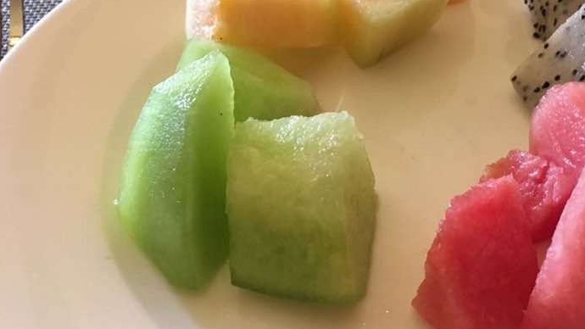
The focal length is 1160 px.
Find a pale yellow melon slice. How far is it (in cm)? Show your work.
Position in the image: (264, 13)
Endpoints: (185, 12), (337, 15)
Apparent size = sqrt((337 - 185)^2 + (15 - 12)^2) = 152 px
Physical size: about 4.2 cm
Depth = focal length * physical size / apparent size = 1160 * 4.2 / 152 = 32.1 cm
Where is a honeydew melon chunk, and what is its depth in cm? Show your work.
Position in the image: (181, 172)
Endpoints: (170, 281), (193, 63)
Apparent size = sqrt((193 - 170)^2 + (281 - 63)^2) = 219 px
Physical size: about 5.3 cm
Depth = focal length * physical size / apparent size = 1160 * 5.3 / 219 = 28.1 cm
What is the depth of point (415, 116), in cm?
32.9
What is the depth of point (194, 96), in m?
0.278
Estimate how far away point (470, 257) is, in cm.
27.4
